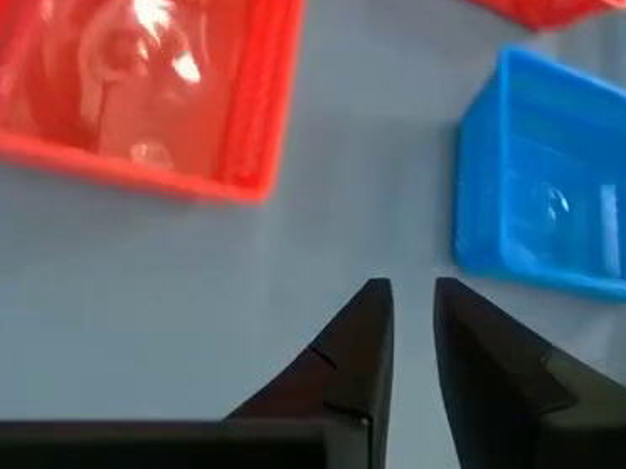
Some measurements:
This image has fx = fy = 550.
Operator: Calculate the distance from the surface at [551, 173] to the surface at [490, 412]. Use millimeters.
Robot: Best guess: 278 mm.
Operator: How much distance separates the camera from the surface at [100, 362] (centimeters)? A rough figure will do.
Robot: 22 cm from the camera.
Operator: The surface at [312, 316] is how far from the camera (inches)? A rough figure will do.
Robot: Around 10 in.
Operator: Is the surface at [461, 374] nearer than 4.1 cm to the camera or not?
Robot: no
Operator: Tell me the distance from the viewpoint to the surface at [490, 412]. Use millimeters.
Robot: That's 70 mm.
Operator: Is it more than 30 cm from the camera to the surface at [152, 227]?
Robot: no
